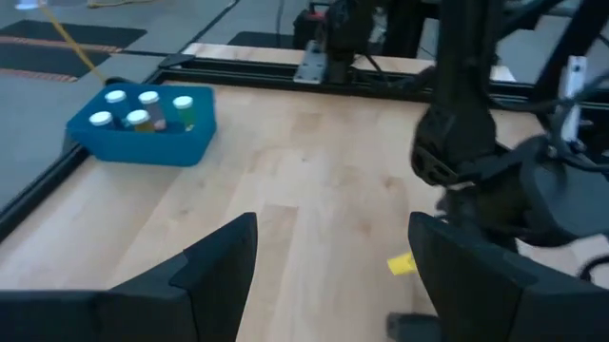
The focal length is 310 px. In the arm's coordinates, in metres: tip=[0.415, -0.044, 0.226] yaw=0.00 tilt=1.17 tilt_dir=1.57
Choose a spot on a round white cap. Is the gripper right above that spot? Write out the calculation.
Round white cap: pixel (183, 103)
Going straight down, the gripper lands: below the image
Gap right in the image ≈ -0.198 m
Gap up in the image ≈ 0.351 m
Image right, in the arm's axes = (cos(yaw), sin(yaw)) = (cos(0.00), sin(0.00)) = (1.000, 0.000)
Image up, in the arm's axes = (-sin(yaw), cos(yaw)) = (0.000, 1.000)
Move = gap right × image right + gap up × image up = -0.198 × (1.000, 0.000) + 0.351 × (0.000, 1.000) = (-0.198, 0.351) m
Goal = tip + move = (0.415, -0.044) + (-0.198, 0.351) = (0.217, 0.307) m
Length of the move = √((-0.198)² + 0.351²) = 0.403 m
Lined up (within 0.02 m)? 0.403 ≥ 0.02, so no
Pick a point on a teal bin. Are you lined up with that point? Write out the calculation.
Teal bin: pixel (174, 146)
Going straight down, the gripper lands: below the image
Gap right in the image ≈ -0.194 m
Gap up in the image ≈ 0.273 m
Image right, in the arm's axes = (cos(yaw), sin(yaw)) = (cos(0.00), sin(0.00)) = (1.000, 0.000)
Image up, in the arm's axes = (-sin(yaw), cos(yaw)) = (0.000, 1.000)
Move = gap right × image right + gap up × image up = -0.194 × (1.000, 0.000) + 0.273 × (0.000, 1.000) = (-0.194, 0.273) m
Goal = tip + move = (0.415, -0.044) + (-0.194, 0.273) = (0.221, 0.229) m
Length of the move = √((-0.194)² + 0.273²) = 0.335 m
Lined up (within 0.02 m)? 0.335 ≥ 0.02, so no
